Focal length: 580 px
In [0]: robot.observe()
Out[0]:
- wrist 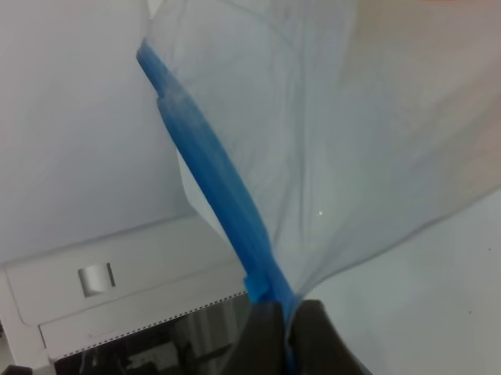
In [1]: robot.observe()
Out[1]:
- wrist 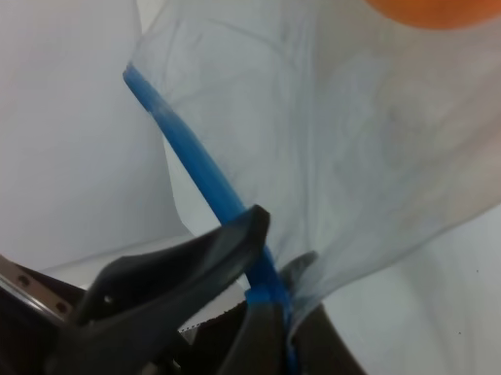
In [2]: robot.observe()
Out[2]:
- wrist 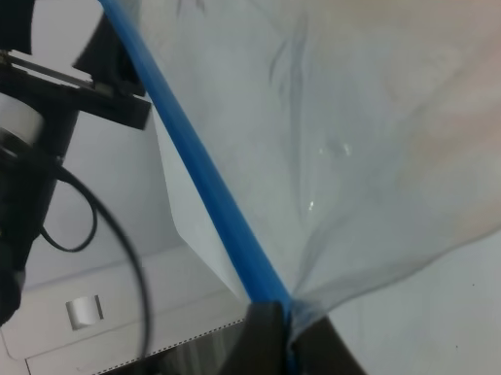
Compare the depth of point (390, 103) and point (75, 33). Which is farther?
point (75, 33)
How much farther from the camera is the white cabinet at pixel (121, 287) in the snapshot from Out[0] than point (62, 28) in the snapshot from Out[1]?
525 millimetres
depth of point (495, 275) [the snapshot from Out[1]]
227 millimetres
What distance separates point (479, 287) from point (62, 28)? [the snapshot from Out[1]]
666 millimetres
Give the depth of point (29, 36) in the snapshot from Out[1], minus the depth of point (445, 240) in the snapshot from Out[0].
496 millimetres
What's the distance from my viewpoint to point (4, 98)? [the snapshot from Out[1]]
772 millimetres
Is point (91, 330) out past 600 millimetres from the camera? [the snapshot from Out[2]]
yes
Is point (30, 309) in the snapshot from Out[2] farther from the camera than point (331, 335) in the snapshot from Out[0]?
yes
